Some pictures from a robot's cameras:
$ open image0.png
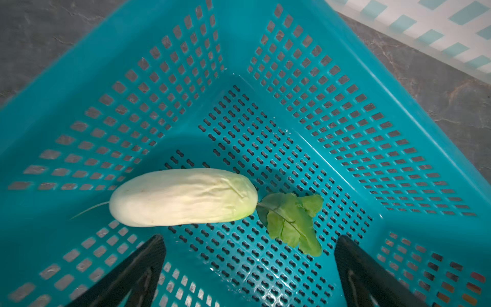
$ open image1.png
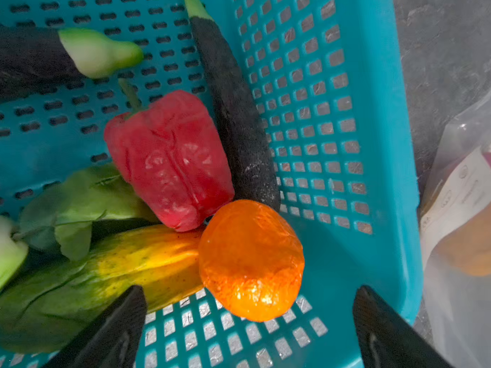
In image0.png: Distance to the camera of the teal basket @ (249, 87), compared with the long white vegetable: farther.
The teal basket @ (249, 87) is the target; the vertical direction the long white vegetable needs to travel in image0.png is up.
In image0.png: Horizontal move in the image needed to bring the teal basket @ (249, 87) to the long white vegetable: left.
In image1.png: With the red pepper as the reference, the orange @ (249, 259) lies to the right in the picture.
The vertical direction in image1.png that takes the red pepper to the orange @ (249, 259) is down.
